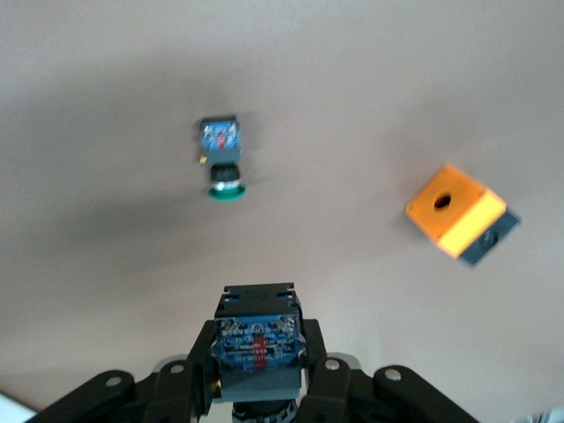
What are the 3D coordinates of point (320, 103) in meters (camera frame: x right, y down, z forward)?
(0.036, -0.108, 0.337)

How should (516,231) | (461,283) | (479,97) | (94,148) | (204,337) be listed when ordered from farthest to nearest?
1. (461,283)
2. (516,231)
3. (479,97)
4. (94,148)
5. (204,337)

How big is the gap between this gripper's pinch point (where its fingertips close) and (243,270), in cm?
26.1

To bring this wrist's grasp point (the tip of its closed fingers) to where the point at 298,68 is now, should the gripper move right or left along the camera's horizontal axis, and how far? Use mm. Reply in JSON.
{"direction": "right", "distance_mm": 24}

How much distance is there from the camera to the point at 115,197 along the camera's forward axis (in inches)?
13.86

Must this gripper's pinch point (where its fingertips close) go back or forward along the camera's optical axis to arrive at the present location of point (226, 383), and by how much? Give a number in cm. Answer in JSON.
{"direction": "back", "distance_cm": 3.9}

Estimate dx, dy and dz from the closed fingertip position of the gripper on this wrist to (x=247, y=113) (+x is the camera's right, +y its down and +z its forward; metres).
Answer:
(-0.025, -0.157, 0.168)

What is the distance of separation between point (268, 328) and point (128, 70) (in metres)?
0.274

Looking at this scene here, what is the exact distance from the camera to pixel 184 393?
100mm

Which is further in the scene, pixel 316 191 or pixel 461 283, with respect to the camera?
pixel 461 283

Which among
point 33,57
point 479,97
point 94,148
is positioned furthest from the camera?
point 479,97

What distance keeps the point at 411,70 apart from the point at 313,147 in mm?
121

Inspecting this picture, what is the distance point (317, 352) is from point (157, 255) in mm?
310

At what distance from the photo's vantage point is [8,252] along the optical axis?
1.191ft

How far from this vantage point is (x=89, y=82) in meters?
0.297

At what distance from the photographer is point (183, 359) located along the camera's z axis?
0.406 feet

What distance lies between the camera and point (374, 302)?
48.6cm

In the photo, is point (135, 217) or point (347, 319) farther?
point (347, 319)

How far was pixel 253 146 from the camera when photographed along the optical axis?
0.349 metres

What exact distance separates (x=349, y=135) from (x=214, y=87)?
0.472 feet

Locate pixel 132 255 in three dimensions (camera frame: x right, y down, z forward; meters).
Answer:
(-0.173, 0.048, 0.388)

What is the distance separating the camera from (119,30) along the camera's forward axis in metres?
0.282

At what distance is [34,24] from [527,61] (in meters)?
0.456

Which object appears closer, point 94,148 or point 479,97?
point 94,148

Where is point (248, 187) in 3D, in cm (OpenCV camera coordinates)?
(-3.8, -2.8, 36.9)

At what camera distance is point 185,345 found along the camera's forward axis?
0.469m

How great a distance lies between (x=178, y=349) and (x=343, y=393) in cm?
42.9
